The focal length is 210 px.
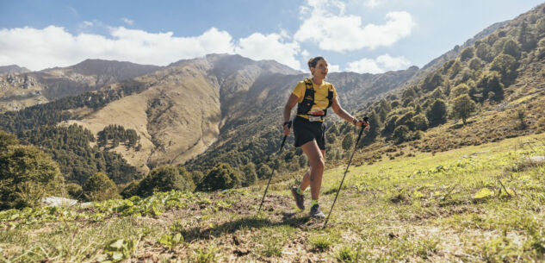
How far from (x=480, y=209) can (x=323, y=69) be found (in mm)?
4019

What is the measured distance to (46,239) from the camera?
8.50 feet

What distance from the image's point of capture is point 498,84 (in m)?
77.6

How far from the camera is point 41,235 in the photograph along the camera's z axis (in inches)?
115

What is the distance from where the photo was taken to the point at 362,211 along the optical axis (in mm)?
5383

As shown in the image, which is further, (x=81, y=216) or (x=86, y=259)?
(x=81, y=216)

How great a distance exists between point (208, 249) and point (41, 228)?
3.98 meters

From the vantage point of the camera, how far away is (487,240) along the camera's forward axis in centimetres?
239

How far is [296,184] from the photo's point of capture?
1430cm

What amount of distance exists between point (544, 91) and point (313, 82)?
8940 centimetres

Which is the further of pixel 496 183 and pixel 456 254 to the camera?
pixel 496 183

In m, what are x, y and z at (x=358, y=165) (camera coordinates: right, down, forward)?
(16.69, 6.67, 41.38)

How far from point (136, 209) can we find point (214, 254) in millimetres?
3855

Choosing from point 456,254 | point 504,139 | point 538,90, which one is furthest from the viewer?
point 538,90

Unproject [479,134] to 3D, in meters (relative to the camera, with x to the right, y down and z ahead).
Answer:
(39.50, 0.49, 40.81)

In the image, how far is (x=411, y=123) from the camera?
7244 centimetres

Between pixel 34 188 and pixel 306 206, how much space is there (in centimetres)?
984

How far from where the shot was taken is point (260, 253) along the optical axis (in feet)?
9.64

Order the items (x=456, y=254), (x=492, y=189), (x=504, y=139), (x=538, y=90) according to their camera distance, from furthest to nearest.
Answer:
(x=538, y=90) → (x=504, y=139) → (x=492, y=189) → (x=456, y=254)

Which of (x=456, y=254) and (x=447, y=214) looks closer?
(x=456, y=254)

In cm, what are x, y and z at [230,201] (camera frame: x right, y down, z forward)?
(-146, 241, 737)

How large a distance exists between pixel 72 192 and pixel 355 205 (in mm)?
67356

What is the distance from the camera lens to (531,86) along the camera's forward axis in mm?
70000
